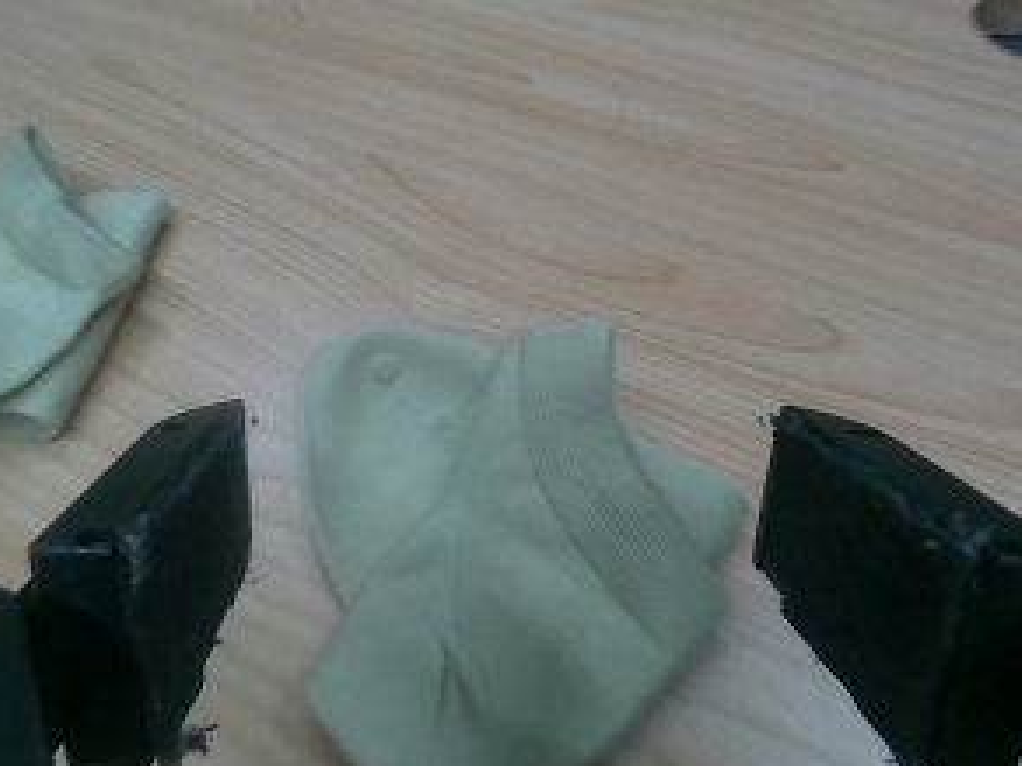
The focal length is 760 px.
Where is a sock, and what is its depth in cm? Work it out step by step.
Position in the image: (526, 533)
Edges: (332, 576), (713, 570)
Apparent span = √((713 − 332)² + (576 − 570)²) = 381 px
Physical span ≈ 7.6 cm
Depth = focal length × physical span / apparent span = 760 × 7.6 / 381 = 15.2 cm
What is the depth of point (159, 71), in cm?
26.4
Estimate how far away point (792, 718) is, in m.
0.137
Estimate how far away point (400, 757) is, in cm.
13.3
